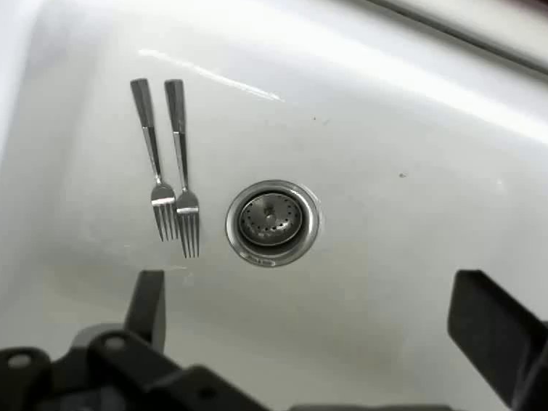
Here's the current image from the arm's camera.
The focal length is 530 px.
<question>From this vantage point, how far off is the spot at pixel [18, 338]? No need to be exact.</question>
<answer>60 cm.</answer>
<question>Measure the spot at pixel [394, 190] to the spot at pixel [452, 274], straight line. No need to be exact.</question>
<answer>14 cm.</answer>
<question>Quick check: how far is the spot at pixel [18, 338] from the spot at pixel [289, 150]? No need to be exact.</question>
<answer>39 cm.</answer>
